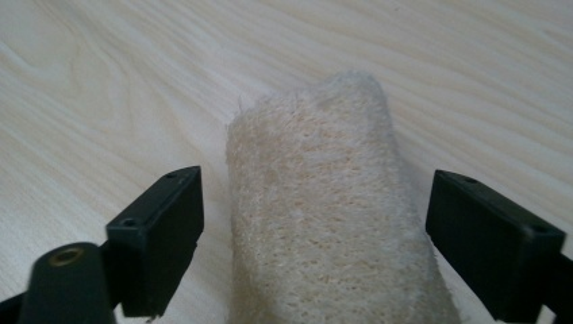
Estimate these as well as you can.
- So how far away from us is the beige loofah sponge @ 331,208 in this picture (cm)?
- Roughly 7.1 cm
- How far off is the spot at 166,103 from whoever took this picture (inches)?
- Roughly 5.9 in
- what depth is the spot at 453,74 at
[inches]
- Roughly 6.5 in
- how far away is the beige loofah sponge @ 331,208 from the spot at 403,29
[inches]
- Roughly 5.9 in
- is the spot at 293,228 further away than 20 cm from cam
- No
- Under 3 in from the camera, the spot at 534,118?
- No
